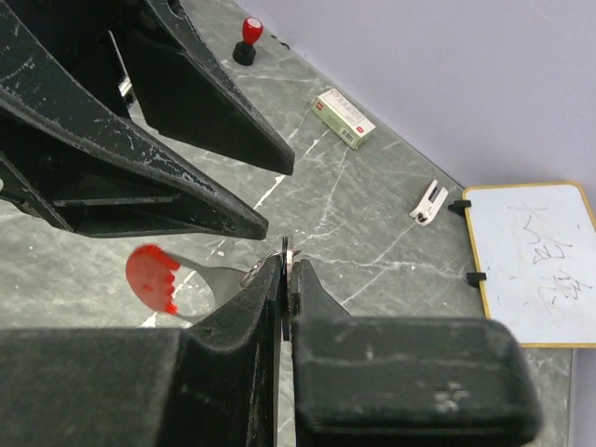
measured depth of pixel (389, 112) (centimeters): 76.3
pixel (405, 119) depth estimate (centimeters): 75.6
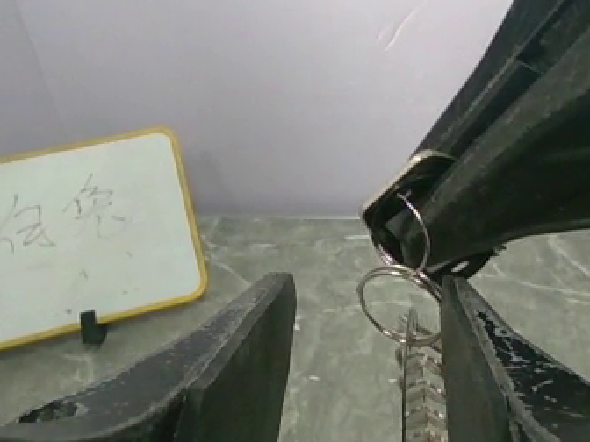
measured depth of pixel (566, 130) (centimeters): 12.8
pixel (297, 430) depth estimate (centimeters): 53.8
